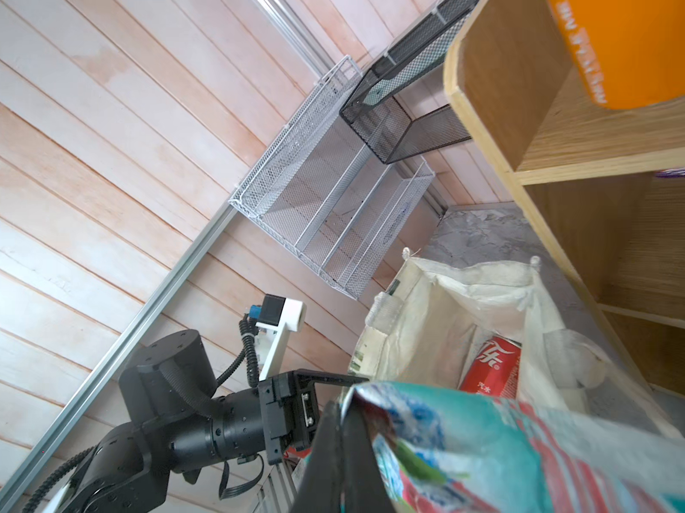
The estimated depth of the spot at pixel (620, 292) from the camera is 0.239 metres.
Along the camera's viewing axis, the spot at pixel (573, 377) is 0.211 metres out.
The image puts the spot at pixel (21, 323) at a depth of 0.476 metres.
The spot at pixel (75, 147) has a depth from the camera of 0.482 metres.
